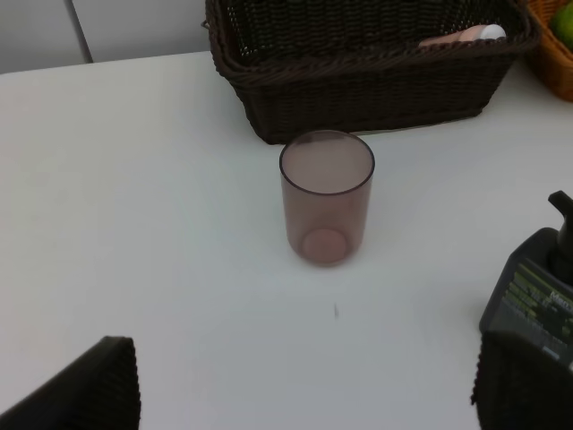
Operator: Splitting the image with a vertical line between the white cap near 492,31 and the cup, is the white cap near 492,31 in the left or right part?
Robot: right
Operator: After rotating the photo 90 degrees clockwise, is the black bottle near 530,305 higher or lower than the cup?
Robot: lower
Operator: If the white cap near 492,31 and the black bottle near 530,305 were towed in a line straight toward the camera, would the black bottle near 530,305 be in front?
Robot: yes
